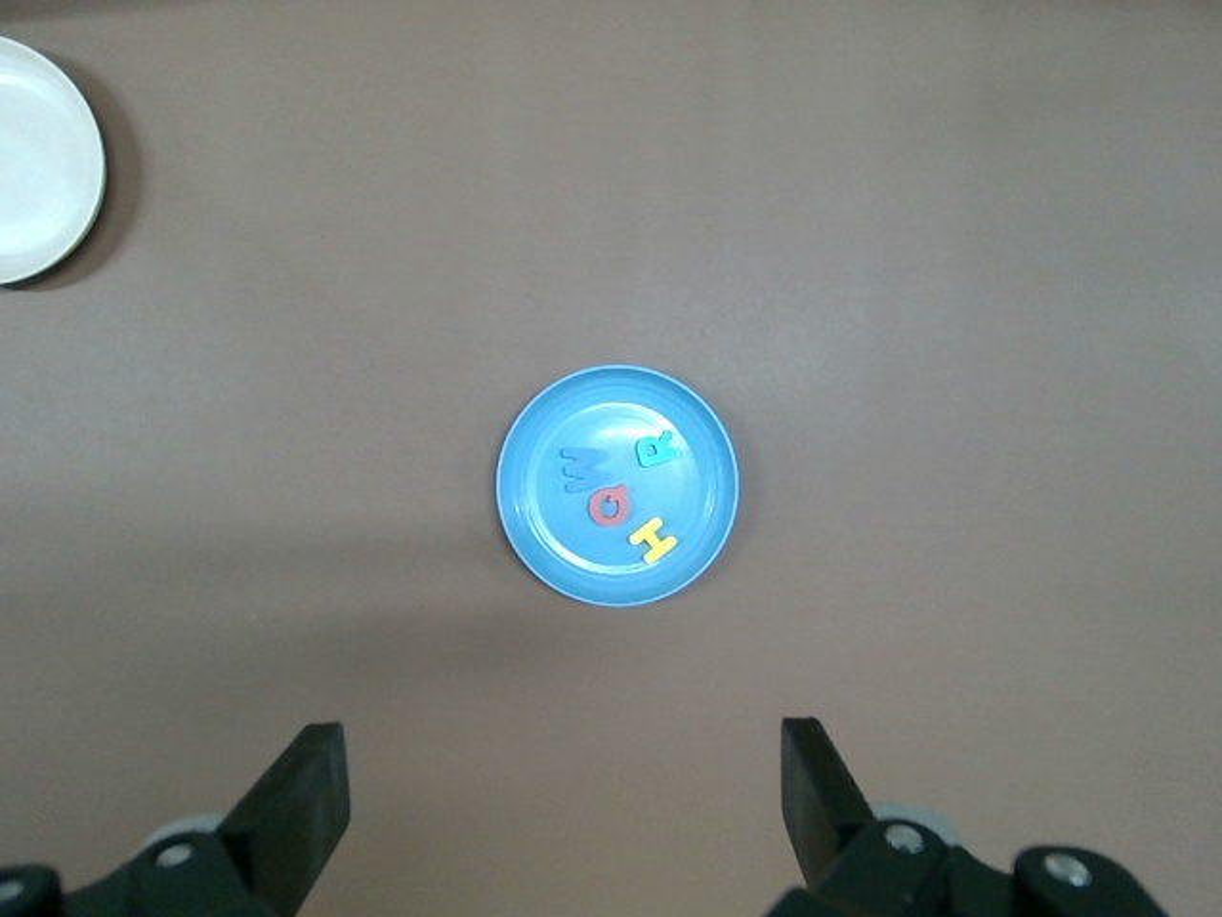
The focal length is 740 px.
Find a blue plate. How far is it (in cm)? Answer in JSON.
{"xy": [617, 472], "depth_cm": 61.9}
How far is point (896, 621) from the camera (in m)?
0.633
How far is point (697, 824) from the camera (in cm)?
64.1
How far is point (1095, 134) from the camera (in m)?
0.615
